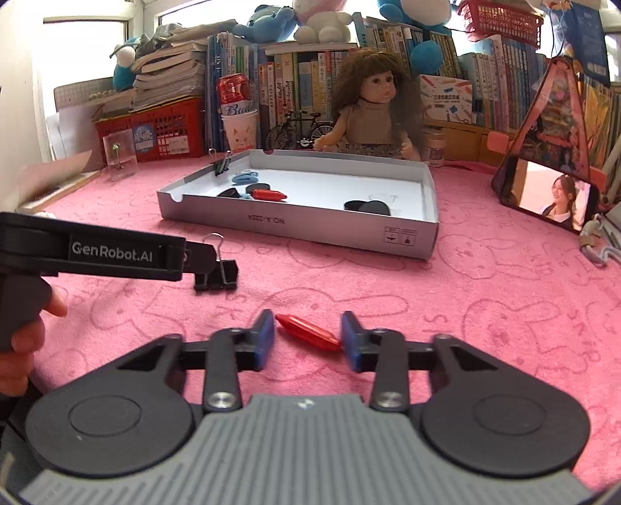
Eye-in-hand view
1. Pixel x=193, y=147 is how far from the camera? No need to be exact. Don't use digits.
sixty-three centimetres
2. Pixel x=337, y=88 is how far from the camera? No need to be exact. Don't use digits.
forty-seven centimetres
3. Pixel x=414, y=63 is how far from the camera? No need to be exact. Don't use digits.
forty-nine centimetres
4. Pixel x=104, y=80 is how far from the camera? No need to be exact. Don't use digits.
sixty-two centimetres
5. Pixel x=438, y=97 is how far from the camera? No need to be exact. Don't use digits.
fifty centimetres
6. Pixel x=387, y=366 is how far from the camera? No need to be exact. Don't use digits.
seven centimetres
7. the depth at pixel x=463, y=160? No need to be exact. Don't use digits.
fifty-three centimetres
8. Determine the distance from pixel x=387, y=366 to pixel x=438, y=97. No need to be exact. Don't use digits.
sixty centimetres
